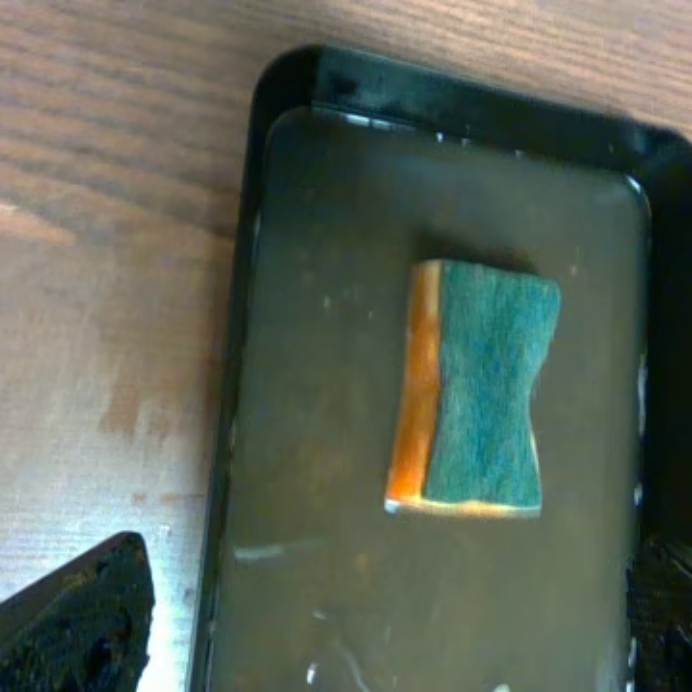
If an object at the centre and the sponge were listed from left to right, would the sponge be listed before or after the centre object?
after
Suppose a toy car drives from the sponge straight to the photo's left side. Does it have to cross the middle of the photo?
yes
